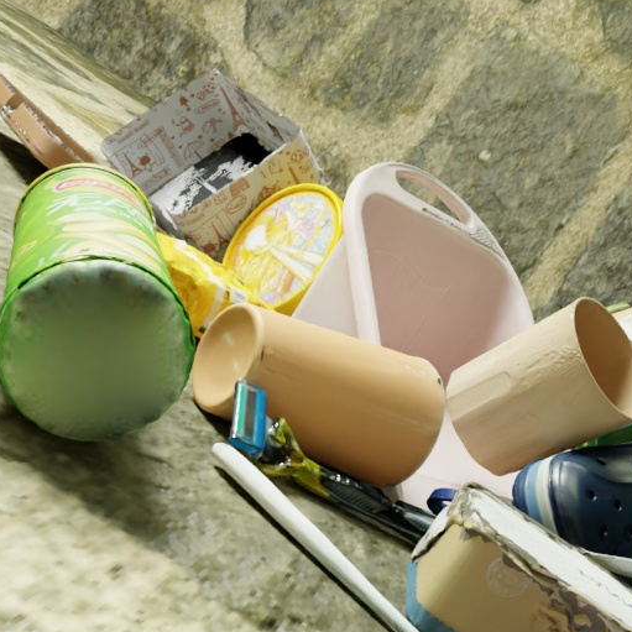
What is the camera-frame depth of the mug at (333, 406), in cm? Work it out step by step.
Edges: (194, 354), (438, 435)
Actual span across the view ≈ 13.8 cm
Span in the image = √((438 − 194)² + (435 − 354)²) = 257 px
Focal length ≈ 1130 px
Distance = focal length × actual span ÷ span in the image = 1130 × 13.8 ÷ 257 = 60.7 cm
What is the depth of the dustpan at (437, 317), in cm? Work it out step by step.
Edges: (345, 192), (512, 479)
Actual span across the view ≈ 23.0 cm
Span in the image = √((512 − 345)² + (479 − 192)²) = 332 px
Distance = focal length × actual span ÷ span in the image = 1130 × 23.0 ÷ 332 = 78.3 cm
